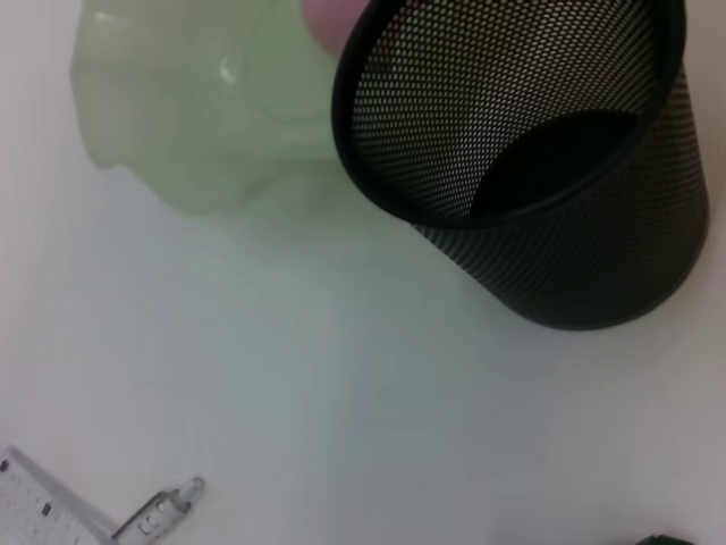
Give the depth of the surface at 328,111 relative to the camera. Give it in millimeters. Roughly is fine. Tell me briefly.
Along the camera's viewing axis, the surface at 328,111 is 311 mm out.

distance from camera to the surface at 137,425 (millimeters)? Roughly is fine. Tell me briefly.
Looking through the camera, the surface at 137,425 is about 317 mm away.

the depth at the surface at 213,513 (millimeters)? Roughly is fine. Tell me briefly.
The distance between the lens and the surface at 213,513 is 282 mm.

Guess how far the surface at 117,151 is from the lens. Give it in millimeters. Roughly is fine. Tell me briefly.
The camera is separated from the surface at 117,151 by 303 mm.

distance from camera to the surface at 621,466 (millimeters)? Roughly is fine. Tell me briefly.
The camera is separated from the surface at 621,466 by 213 mm.

